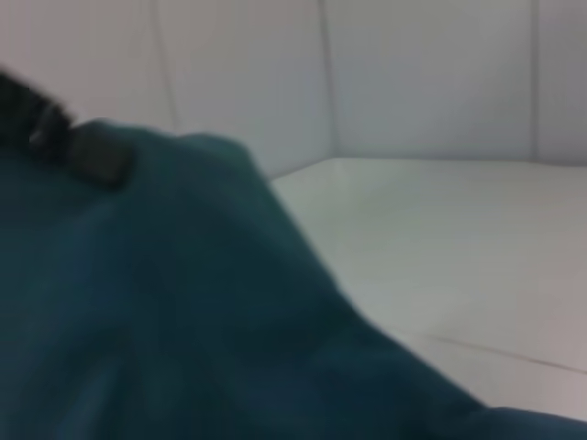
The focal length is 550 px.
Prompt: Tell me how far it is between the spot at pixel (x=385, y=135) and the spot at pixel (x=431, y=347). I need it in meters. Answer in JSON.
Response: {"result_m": 0.73}

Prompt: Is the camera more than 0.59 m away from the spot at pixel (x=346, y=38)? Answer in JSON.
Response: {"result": true}

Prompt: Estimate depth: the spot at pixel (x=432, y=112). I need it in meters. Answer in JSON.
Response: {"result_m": 1.01}

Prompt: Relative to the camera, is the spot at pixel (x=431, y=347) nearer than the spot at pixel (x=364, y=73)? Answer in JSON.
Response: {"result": true}

